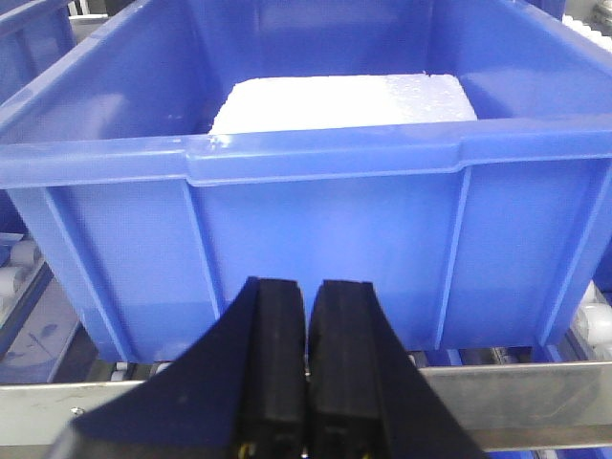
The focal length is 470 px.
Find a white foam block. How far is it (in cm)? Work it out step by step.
Location: (307, 102)
Edges: (222, 107), (465, 94)
Size in pixels = √((465 - 222)² + (107 - 94)²) = 243 px
Actual size ≈ 25.0 cm
Depth = focal length · actual size / size in pixels = 470 · 25.0 / 243 = 48.4 cm
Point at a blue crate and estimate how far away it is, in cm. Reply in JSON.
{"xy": [474, 222], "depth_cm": 25.5}
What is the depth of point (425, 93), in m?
0.483
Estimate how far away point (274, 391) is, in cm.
8.0
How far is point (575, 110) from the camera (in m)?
0.295
